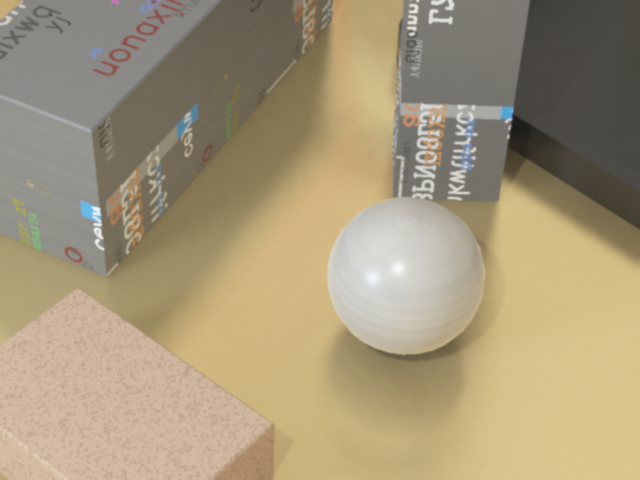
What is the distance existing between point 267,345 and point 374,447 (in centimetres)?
6.0

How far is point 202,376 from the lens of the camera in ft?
1.66

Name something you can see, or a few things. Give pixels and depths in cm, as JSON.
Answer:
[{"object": "ball", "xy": [406, 275], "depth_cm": 51.5}]

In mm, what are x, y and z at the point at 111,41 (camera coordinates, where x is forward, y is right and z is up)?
(561, -78, 74)

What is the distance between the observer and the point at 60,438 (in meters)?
0.49

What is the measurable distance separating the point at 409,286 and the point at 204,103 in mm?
135

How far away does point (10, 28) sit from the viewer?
56.4 cm

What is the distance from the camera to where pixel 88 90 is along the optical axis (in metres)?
0.54

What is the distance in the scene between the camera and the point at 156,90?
1.832ft

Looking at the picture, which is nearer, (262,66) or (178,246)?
(178,246)

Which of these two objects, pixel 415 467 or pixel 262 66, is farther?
pixel 262 66

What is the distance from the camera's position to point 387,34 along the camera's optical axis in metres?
0.69

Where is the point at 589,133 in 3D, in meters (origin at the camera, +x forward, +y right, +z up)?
(0.641, 0.115, 0.045)

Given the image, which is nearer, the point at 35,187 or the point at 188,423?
the point at 188,423

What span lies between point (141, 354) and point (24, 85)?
10.9 centimetres

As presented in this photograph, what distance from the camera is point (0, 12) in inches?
27.35

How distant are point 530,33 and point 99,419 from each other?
0.30m

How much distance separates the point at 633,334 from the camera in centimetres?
56.5
